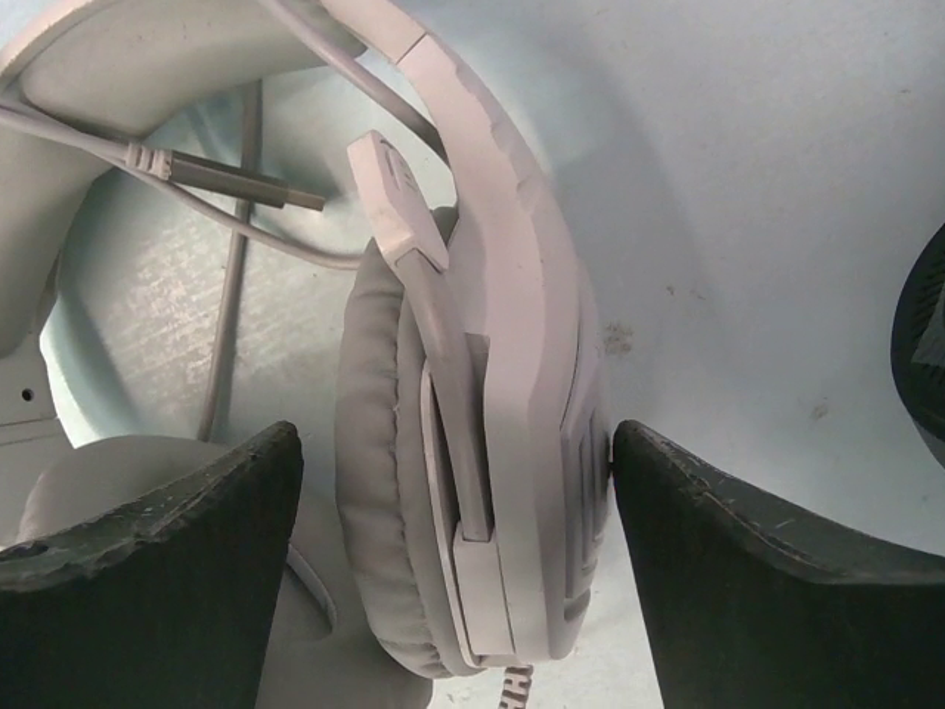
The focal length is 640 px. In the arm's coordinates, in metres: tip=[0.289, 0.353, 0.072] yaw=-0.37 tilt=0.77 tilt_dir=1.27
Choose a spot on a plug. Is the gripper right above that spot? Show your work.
Plug: pixel (225, 180)
Spot straight below the gripper: (454, 431)
Error right in the picture ≈ -0.069 m
Error up in the picture ≈ 0.064 m
Picture right, in the arm's axes = (cos(yaw), sin(yaw)) = (cos(-0.37), sin(-0.37)) = (0.932, -0.362)
Picture up, in the arm's axes = (-sin(yaw), cos(yaw)) = (0.362, 0.932)
Move = error right × picture right + error up × picture up = -0.069 × (0.932, -0.362) + 0.064 × (0.362, 0.932) = (-0.041, 0.085) m
Target = tip + move = (0.289, 0.353) + (-0.041, 0.085) = (0.248, 0.438) m
Distance to move = √((-0.041)² + 0.085²) = 0.094 m
Lined up (within 0.02 m)? 0.094 ≥ 0.02, so no
